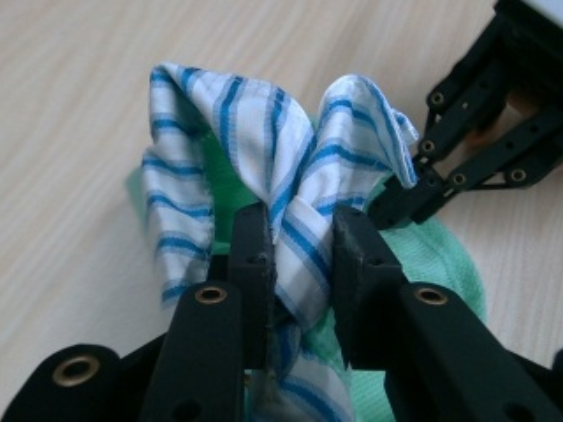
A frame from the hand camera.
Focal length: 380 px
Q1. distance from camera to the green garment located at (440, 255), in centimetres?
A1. Around 21 cm.

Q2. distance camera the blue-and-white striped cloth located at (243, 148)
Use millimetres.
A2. The blue-and-white striped cloth located at (243, 148) sits about 101 mm away.

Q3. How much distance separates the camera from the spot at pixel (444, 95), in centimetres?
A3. Looks like 18 cm.

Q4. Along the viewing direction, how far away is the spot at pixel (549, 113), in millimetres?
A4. The depth is 157 mm.

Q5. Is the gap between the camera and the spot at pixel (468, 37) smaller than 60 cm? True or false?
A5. true

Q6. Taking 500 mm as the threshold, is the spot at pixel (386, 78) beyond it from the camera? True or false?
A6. false

